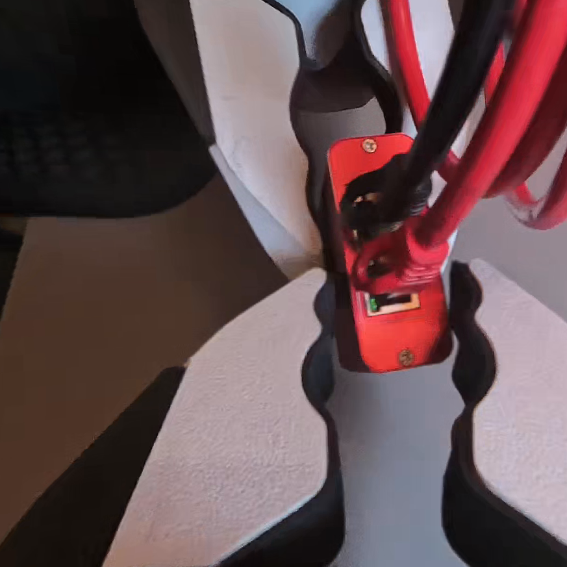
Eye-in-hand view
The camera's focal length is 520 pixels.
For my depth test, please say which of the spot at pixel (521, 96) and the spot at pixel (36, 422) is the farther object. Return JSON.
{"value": "spot at pixel (36, 422)"}
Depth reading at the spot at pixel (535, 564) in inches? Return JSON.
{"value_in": 2.3}
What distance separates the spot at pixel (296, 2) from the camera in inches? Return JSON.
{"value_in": 6.5}
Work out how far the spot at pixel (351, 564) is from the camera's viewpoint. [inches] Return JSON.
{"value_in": 7.1}
